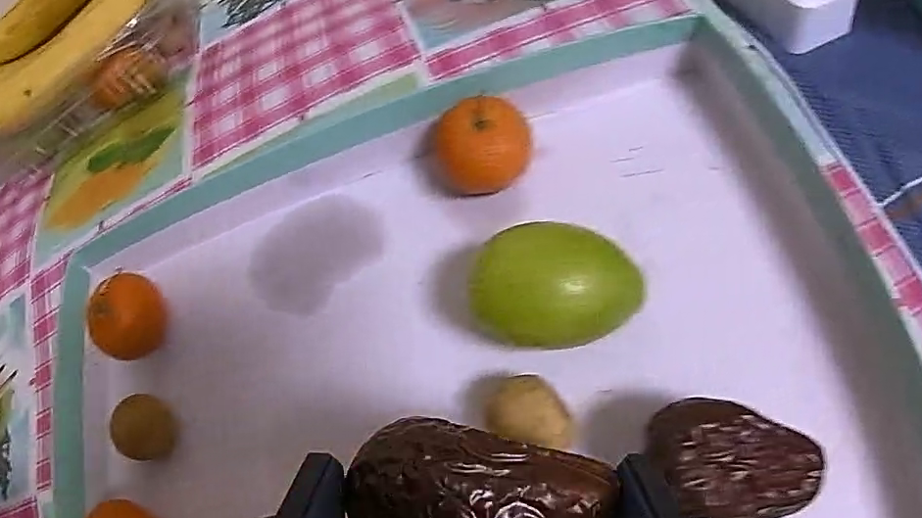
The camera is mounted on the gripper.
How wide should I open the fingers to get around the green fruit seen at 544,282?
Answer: 1.4 in
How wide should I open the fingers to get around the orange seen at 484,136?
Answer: 1.4 in
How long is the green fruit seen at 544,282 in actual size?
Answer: 2.0 in
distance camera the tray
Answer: 8.8 in
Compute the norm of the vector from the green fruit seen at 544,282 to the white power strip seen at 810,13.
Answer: 7.2 in
